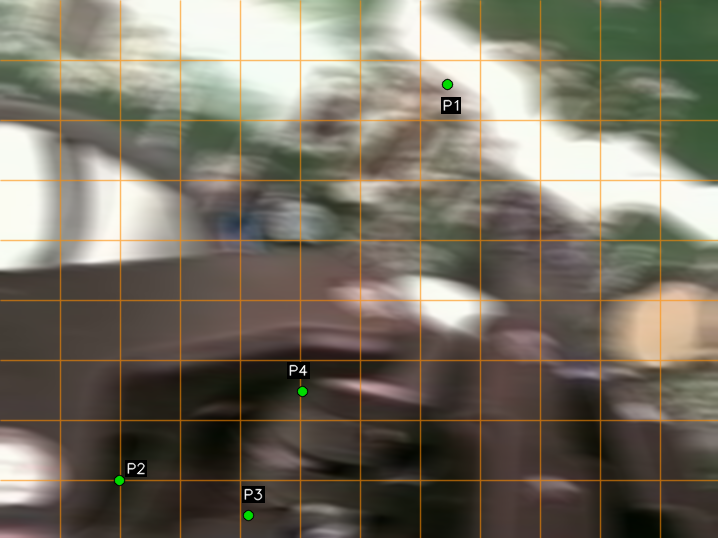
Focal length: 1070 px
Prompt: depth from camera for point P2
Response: 9.7 centimeters

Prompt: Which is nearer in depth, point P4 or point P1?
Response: Point P4

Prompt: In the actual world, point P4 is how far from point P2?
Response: 2.1 centimeters

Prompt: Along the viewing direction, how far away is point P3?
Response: 10.8 centimeters

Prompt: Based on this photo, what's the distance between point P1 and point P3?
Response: 10.9 centimeters

